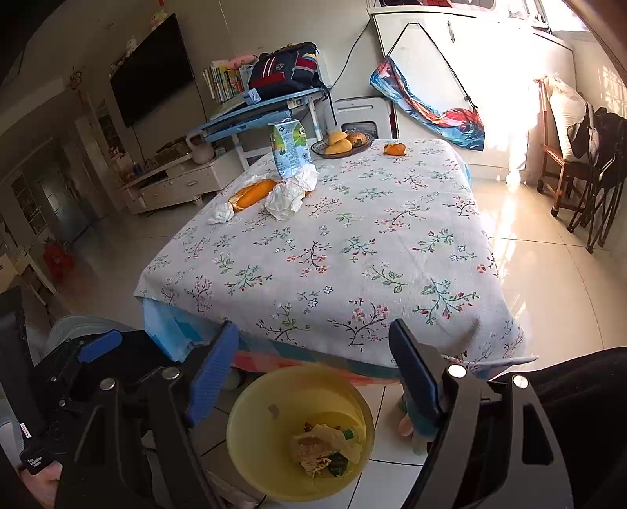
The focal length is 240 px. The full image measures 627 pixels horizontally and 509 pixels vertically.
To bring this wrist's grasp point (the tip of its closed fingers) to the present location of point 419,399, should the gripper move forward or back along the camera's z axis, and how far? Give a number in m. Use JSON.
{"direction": "back", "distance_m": 0.059}

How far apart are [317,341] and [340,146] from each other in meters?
0.417

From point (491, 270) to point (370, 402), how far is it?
17.86 inches

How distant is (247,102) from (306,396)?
4.008ft

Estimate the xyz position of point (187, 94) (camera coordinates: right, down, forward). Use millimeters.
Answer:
(-1031, -1385, 1416)

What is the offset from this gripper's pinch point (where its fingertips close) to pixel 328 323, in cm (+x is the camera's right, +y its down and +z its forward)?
(1.2, 1.7, 7.8)

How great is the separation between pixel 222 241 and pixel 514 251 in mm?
991

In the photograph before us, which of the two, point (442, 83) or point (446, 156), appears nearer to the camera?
point (446, 156)

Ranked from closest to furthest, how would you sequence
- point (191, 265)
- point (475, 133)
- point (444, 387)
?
point (444, 387)
point (191, 265)
point (475, 133)

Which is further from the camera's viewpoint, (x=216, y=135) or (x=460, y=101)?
(x=216, y=135)

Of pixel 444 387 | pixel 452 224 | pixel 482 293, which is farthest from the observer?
pixel 452 224

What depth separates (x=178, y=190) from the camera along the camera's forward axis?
1677 millimetres

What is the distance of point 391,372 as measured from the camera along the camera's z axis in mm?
268

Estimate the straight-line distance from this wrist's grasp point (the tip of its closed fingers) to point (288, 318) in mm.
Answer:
97

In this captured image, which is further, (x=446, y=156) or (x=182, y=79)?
(x=182, y=79)

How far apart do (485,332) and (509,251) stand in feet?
2.792

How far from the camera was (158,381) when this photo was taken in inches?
2.48

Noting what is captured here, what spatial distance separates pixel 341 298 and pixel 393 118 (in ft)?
4.049

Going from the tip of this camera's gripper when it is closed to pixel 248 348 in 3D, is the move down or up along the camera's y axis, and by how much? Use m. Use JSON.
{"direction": "down", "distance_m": 0.101}

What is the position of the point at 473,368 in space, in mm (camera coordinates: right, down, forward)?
(131, 87, 152)

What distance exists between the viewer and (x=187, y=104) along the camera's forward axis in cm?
149.1

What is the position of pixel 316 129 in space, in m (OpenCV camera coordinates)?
(0.017, -0.760, 1.230)

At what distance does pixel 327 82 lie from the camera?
45.18 inches

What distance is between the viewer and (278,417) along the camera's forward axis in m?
0.408

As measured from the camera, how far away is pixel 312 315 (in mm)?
211

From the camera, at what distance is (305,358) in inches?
12.81

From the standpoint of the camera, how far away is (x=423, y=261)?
0.701 ft
